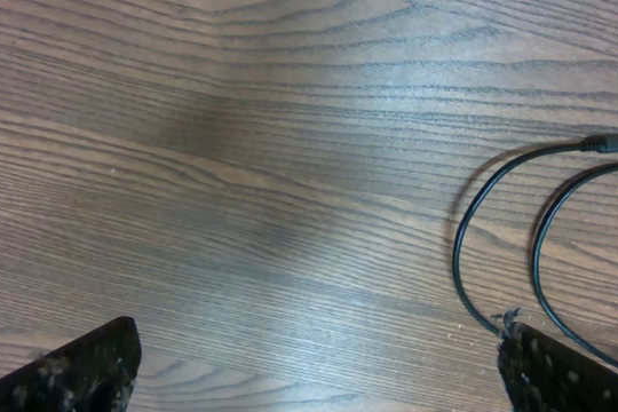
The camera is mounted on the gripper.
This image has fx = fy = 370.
> Give the lateral move that would center the gripper on the small plug at <610, 142>.
[a] 0.191 meters to the right
[b] 0.191 meters to the left
[a] 0.191 meters to the right
> From the gripper's perspective, how far above or below its aim is the small plug at <610, 142>?
0.003 meters up
> How far ahead along the tool axis is the small plug at <610, 142> from the TCP?
[a] 0.087 meters
[b] 0.169 meters
[c] 0.328 meters
[b] 0.169 meters
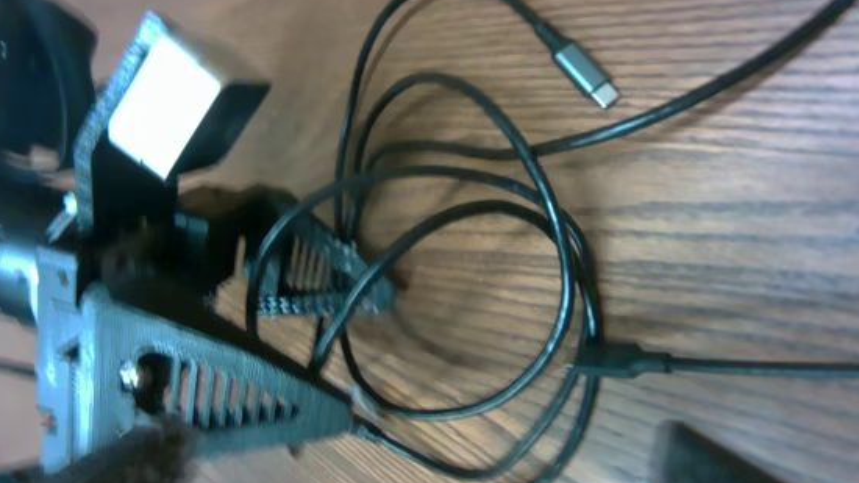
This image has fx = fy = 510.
> Give the lateral move that would center the gripper on the plug connector at <584, 72>.
[a] 0.057 meters to the right
[b] 0.057 meters to the left
[a] 0.057 meters to the right
> From the gripper's perspective, how far above or below its aim is the plug connector at <584, 72>?
[a] 0.055 meters down
[b] 0.055 meters up
[b] 0.055 meters up
> How far ahead along the tool axis is the plug connector at <584, 72> from the TCP?
[a] 0.129 meters
[b] 0.075 meters
[a] 0.129 meters
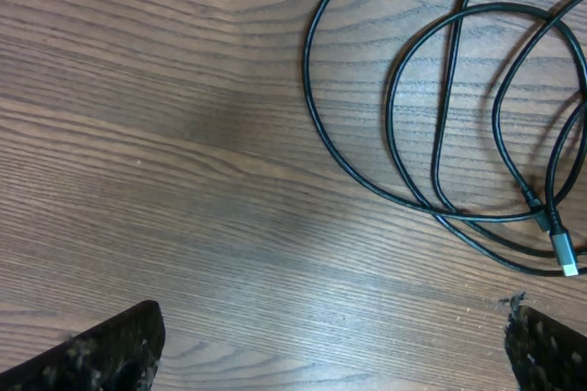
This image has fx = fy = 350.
> Give the lateral move that would center the gripper on the plug connector at <562, 244>.
[a] 0.158 meters to the left
[b] 0.158 meters to the right
[b] 0.158 meters to the right
> How far ahead along the tool axis is the plug connector at <562, 244> from the TCP?
[a] 0.136 meters
[b] 0.244 meters
[c] 0.076 meters
[a] 0.136 meters
